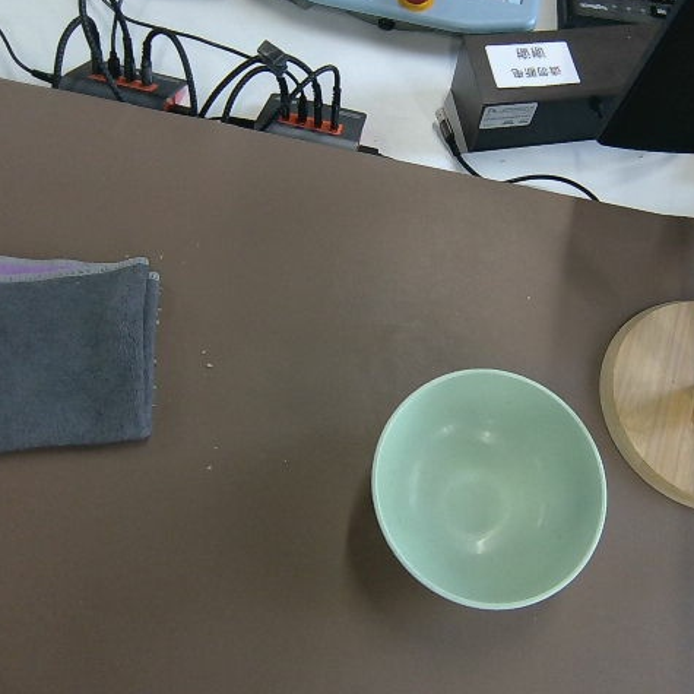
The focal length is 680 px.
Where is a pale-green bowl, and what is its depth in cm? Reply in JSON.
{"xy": [488, 482], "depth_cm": 42.5}
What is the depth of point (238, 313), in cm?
46.0
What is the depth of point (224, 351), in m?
0.449
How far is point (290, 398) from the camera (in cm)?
44.2
